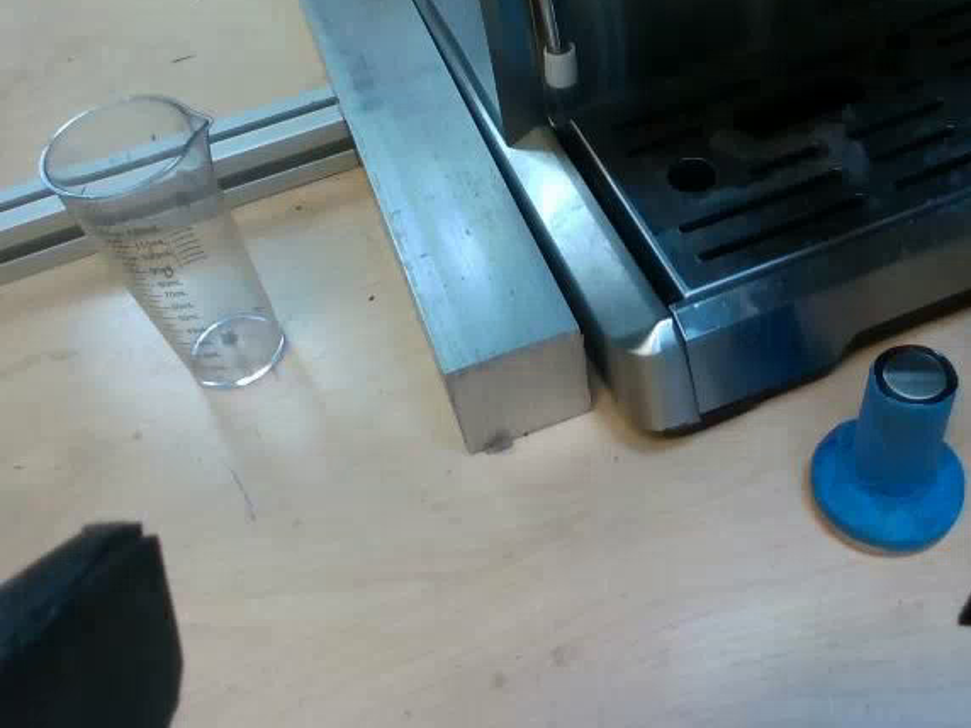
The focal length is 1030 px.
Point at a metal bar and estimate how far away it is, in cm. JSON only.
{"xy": [433, 202], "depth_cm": 41.4}
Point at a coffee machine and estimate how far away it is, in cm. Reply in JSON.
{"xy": [815, 202], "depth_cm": 38.1}
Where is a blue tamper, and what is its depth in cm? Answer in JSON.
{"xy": [892, 457], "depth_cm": 32.6}
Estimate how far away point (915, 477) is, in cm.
33.5
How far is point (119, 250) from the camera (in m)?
0.364
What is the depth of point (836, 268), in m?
0.363
